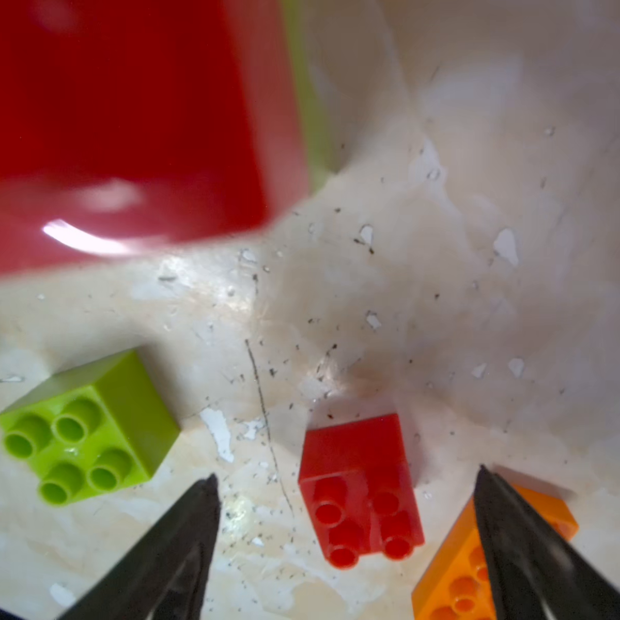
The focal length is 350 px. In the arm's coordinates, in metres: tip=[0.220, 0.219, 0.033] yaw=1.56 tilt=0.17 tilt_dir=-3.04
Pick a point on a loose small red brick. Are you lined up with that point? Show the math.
Loose small red brick: pixel (360, 505)
Where the gripper would land: (347, 488)
Gap right in the picture ≈ 0.004 m
Gap up in the picture ≈ -0.006 m
Picture right, in the arm's axes = (cos(yaw), sin(yaw)) = (cos(1.56), sin(1.56)) = (0.011, 1.000)
Picture up, in the arm's axes = (-sin(yaw), cos(yaw)) = (-1.000, 0.011)
Move = gap right × picture right + gap up × picture up = 0.004 × (0.011, 1.000) + (-0.006) × (-1.000, 0.011) = (0.006, 0.004) m
Goal = tip + move = (0.220, 0.219) + (0.006, 0.004) = (0.226, 0.223) m
Distance to move = √(0.006² + 0.004²) = 0.007 m
Lined up (within 0.02 m)? 0.007 < 0.02, so yes
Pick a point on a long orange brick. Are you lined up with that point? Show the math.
Long orange brick: pixel (452, 579)
Where the gripper would land: (347, 488)
Gap right in the picture ≈ 0.038 m
Gap up in the picture ≈ -0.050 m
Picture right, in the arm's axes = (cos(yaw), sin(yaw)) = (cos(1.56), sin(1.56)) = (0.011, 1.000)
Picture up, in the arm's axes = (-sin(yaw), cos(yaw)) = (-1.000, 0.011)
Move = gap right × picture right + gap up × picture up = 0.038 × (0.011, 1.000) + (-0.050) × (-1.000, 0.011) = (0.050, 0.037) m
Goal = tip + move = (0.220, 0.219) + (0.050, 0.037) = (0.270, 0.256) m
Distance to move = √(0.050² + 0.037²) = 0.062 m
Lined up (within 0.02 m)? 0.062 ≥ 0.02, so no
